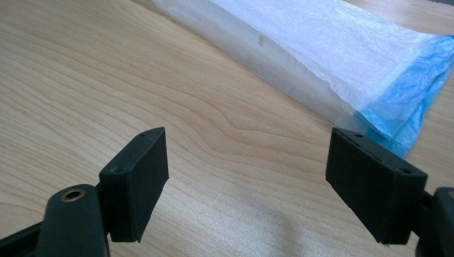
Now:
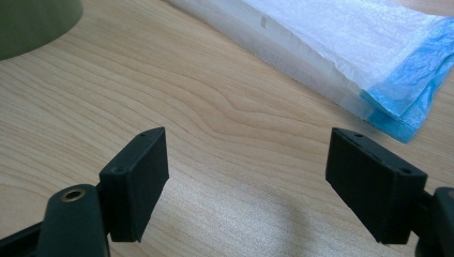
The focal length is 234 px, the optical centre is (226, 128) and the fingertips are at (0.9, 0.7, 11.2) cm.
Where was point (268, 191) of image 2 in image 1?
[264, 210]
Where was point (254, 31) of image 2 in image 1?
[252, 49]
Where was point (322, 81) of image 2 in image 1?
[318, 100]
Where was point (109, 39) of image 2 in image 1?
[110, 54]
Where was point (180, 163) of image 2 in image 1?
[179, 181]
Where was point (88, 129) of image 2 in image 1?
[89, 146]
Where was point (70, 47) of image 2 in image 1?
[71, 62]
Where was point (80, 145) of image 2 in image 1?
[81, 163]
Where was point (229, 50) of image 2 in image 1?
[228, 67]
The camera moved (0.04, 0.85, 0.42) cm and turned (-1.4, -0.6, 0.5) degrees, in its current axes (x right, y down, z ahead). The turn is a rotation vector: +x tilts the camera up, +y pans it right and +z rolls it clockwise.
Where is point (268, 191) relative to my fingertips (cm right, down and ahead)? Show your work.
Match in image 1: (264, 210)
Lens distortion: small, but the point shifts too little to triangulate reliably
Depth by eye ≈ 12.8 cm
Right of the camera = (x - centre x) · depth / focal length = (268 - 226) · 12.8 / 234 = 2.3 cm
Down from the camera = (y - centre y) · depth / focal length = (191 - 128) · 12.8 / 234 = 3.4 cm
From the fingertips = (right, down, depth) - fingertips = (2.3, 3.4, 12.8) - (0.9, 0.7, 11.2) = (1.4, 2.7, 1.6) cm
Between the fingers? no
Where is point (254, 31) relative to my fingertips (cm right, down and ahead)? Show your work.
Match in image 1: (252, 49)
Lens distortion: small, but the point shifts too little to triangulate reliably
Depth by eye ≈ 21.4 cm
Right of the camera = (x - centre x) · depth / focal length = (254 - 226) · 21.4 / 234 = 2.6 cm
Down from the camera = (y - centre y) · depth / focal length = (31 - 128) · 21.4 / 234 = -8.9 cm
From the fingertips = (right, down, depth) - fingertips = (2.6, -8.9, 21.4) - (0.9, 0.7, 11.2) = (1.7, -9.6, 10.2) cm
Between the fingers? no
